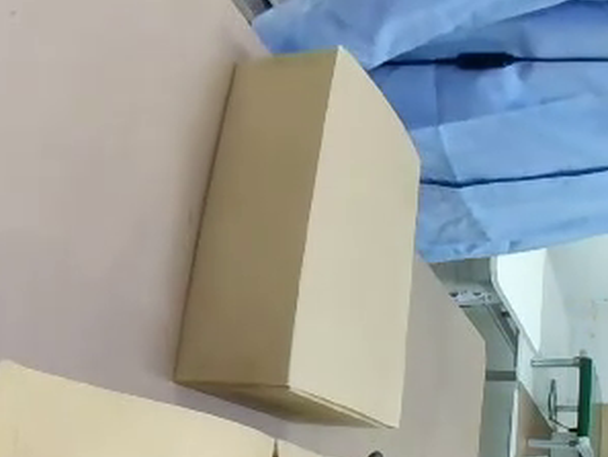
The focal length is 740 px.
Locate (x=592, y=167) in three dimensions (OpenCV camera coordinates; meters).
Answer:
(0.315, -0.074, 0.777)

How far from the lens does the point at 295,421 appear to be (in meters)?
0.612

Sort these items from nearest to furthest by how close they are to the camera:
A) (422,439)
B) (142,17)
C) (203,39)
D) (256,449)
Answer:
(256,449) → (142,17) → (203,39) → (422,439)

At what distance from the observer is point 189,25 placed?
50.9 cm

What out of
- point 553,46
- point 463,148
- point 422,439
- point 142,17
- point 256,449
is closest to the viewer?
point 256,449

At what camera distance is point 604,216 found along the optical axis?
0.832 m

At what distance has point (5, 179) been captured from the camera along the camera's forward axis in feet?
1.195

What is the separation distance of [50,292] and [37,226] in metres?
0.036

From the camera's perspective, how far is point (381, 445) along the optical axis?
2.590 ft

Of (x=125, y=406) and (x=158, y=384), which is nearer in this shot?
(x=125, y=406)

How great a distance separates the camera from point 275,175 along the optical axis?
0.490m

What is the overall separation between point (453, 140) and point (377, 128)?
0.256 m

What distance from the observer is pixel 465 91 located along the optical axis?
2.488ft

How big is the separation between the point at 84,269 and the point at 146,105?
0.380ft

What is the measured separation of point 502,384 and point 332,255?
1.778 meters

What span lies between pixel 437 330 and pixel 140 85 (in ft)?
2.057

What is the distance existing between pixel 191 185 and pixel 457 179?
0.413m

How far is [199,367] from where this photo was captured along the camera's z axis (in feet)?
1.532

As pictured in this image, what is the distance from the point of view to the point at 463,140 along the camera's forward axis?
31.21 inches

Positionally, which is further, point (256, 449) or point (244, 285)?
point (244, 285)

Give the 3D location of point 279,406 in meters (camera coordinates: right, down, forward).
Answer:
(-0.020, 0.132, 0.545)

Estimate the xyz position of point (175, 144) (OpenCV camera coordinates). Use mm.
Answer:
(-87, -57, 493)

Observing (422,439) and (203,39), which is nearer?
(203,39)
